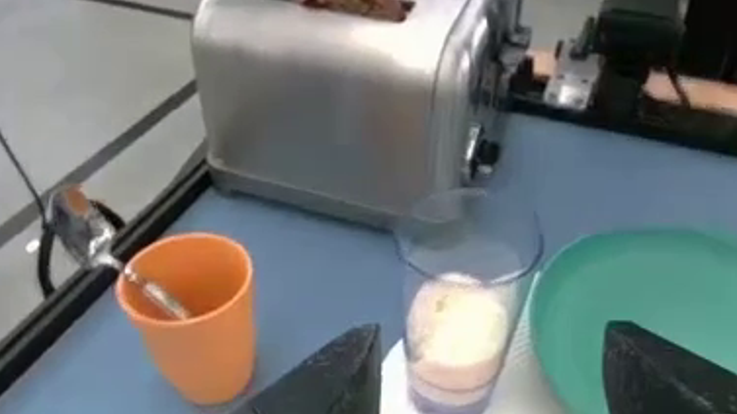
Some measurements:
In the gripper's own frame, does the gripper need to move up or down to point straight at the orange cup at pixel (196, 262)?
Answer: down
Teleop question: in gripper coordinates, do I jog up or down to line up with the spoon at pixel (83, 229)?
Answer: down
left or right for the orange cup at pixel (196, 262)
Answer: left
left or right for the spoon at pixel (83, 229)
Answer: left
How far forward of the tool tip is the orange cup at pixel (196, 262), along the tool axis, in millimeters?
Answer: 296 millimeters
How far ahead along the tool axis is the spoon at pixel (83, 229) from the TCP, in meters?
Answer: 0.241 meters
